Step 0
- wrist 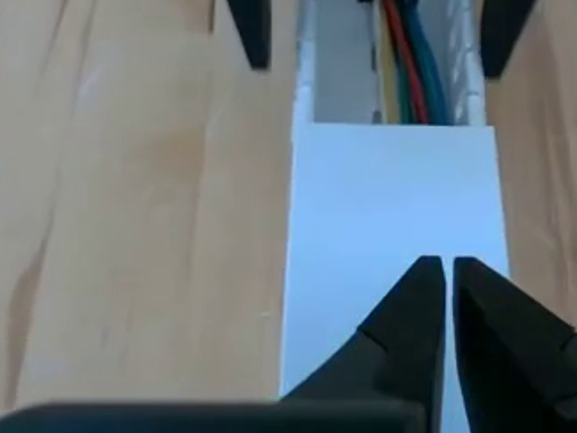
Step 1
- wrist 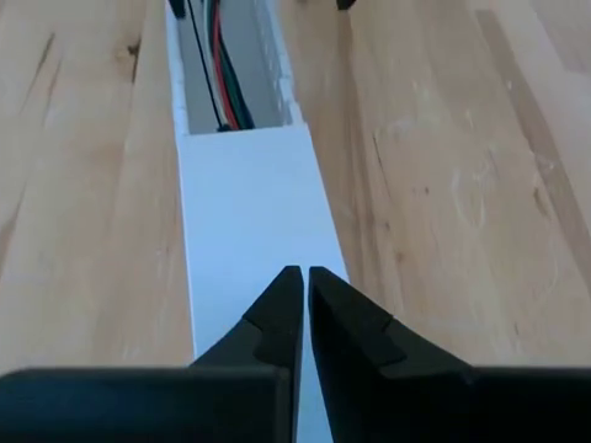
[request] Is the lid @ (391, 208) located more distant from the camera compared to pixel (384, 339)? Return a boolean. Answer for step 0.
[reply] true
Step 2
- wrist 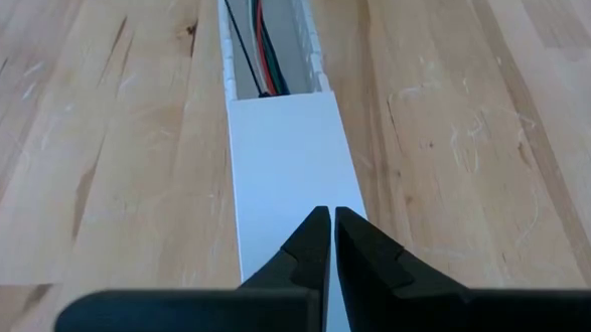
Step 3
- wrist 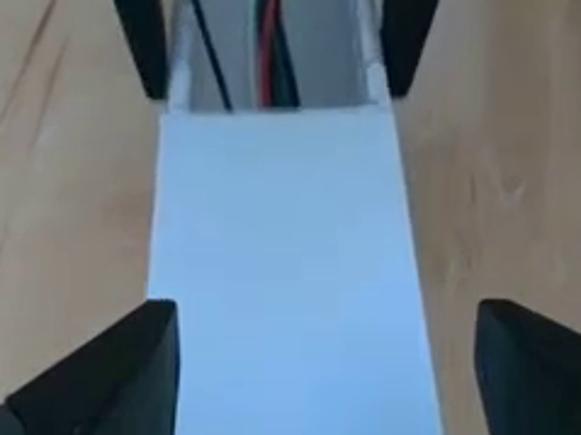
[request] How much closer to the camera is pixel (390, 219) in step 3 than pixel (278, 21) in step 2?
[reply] 88 mm
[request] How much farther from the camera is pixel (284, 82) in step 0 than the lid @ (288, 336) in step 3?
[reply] 70 mm
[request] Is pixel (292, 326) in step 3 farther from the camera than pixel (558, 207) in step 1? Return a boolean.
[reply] false
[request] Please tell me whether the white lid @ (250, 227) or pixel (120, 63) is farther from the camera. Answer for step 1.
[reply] pixel (120, 63)
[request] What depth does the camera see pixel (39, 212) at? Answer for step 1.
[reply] 180 mm
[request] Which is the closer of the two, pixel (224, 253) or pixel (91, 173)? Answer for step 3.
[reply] pixel (224, 253)
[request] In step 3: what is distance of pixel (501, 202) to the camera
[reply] 219 mm
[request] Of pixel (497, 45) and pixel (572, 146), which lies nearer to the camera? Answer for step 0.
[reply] pixel (497, 45)
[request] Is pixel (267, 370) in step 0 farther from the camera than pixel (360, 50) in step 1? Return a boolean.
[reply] false
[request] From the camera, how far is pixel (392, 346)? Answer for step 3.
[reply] 137 mm
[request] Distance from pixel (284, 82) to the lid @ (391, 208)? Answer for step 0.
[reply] 92 mm
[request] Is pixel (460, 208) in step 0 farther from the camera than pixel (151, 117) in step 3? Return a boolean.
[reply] false
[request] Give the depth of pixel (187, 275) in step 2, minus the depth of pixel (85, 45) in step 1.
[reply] -69 mm
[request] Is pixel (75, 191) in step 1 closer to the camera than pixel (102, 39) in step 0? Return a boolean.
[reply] true
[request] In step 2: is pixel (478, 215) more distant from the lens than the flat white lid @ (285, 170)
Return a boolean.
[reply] true
